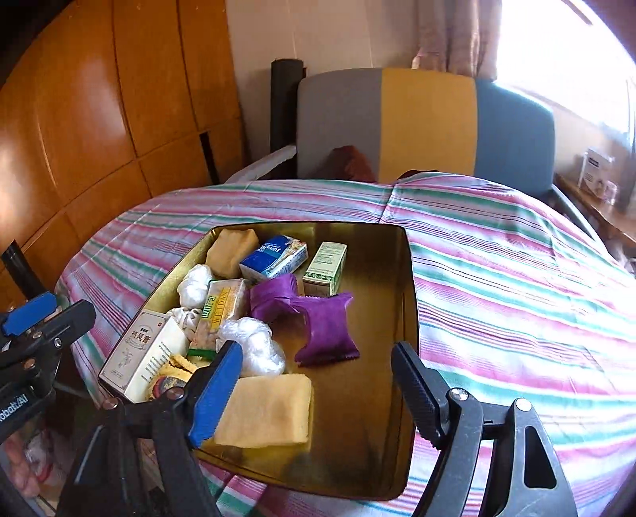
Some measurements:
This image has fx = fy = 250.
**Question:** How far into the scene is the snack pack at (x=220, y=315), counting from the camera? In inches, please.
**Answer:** Looks like 9.0 in.

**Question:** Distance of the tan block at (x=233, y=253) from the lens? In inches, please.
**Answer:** It's 11.8 in away.

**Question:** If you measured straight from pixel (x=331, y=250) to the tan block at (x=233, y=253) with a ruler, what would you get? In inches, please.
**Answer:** Roughly 4.9 in.

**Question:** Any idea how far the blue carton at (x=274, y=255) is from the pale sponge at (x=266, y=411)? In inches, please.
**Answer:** Straight line: 7.1 in.

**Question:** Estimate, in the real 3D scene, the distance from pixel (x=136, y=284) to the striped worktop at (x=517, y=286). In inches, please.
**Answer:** It's about 23.5 in.

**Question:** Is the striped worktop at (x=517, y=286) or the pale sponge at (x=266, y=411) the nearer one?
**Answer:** The pale sponge, I think.

